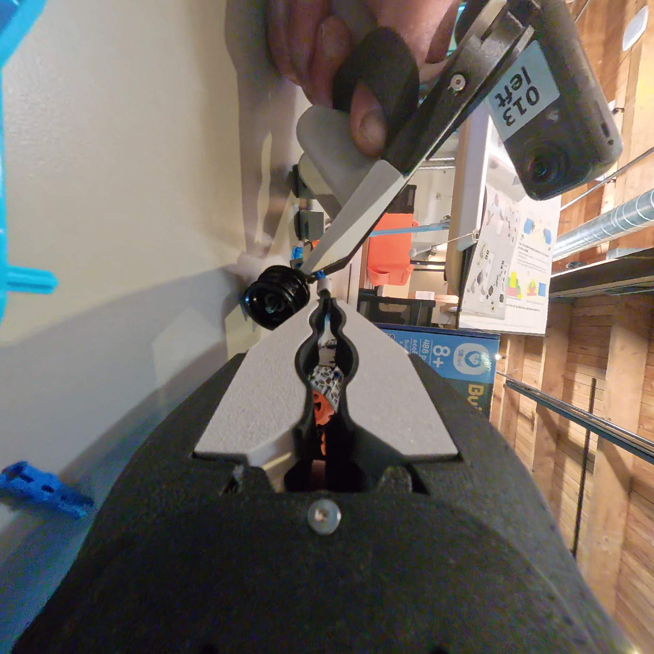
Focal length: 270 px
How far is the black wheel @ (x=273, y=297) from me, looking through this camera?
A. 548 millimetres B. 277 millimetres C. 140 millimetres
C
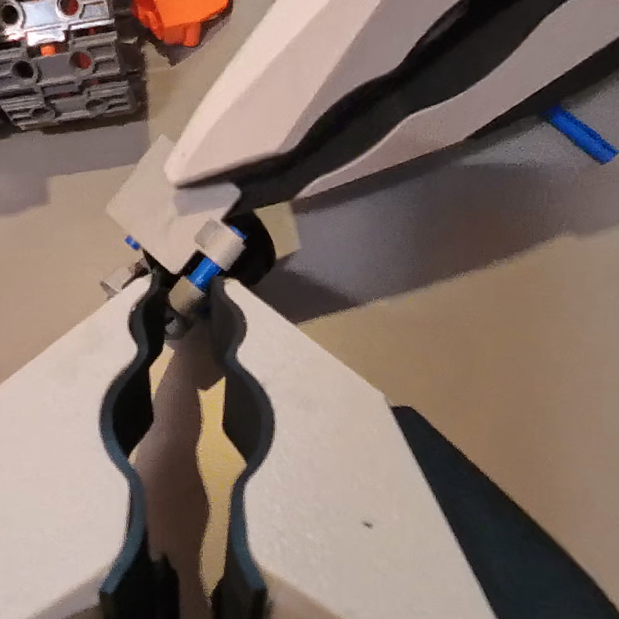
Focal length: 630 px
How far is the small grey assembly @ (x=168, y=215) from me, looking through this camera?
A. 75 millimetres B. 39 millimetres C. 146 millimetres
C
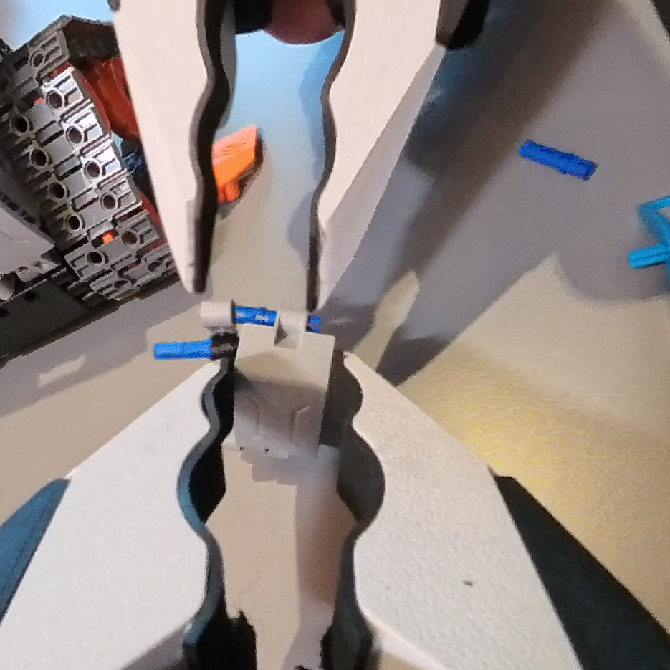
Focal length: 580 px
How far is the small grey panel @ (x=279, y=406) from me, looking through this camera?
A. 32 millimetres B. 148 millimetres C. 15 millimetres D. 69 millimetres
B
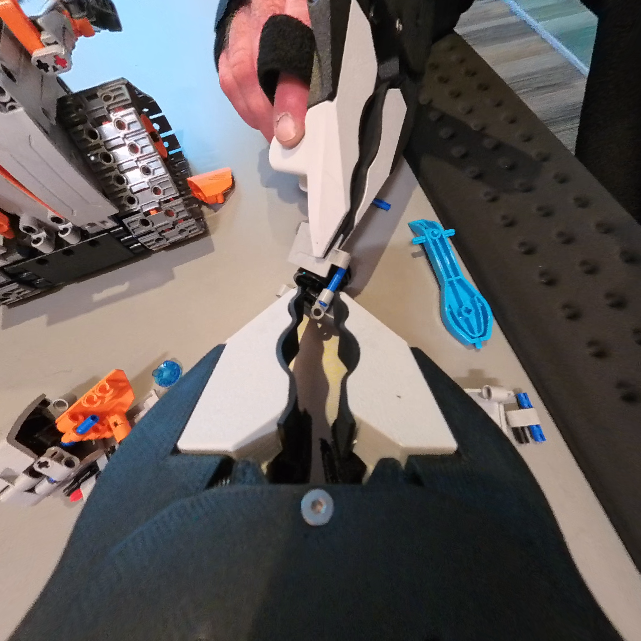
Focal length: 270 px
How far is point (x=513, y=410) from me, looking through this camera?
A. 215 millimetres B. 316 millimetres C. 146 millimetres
C
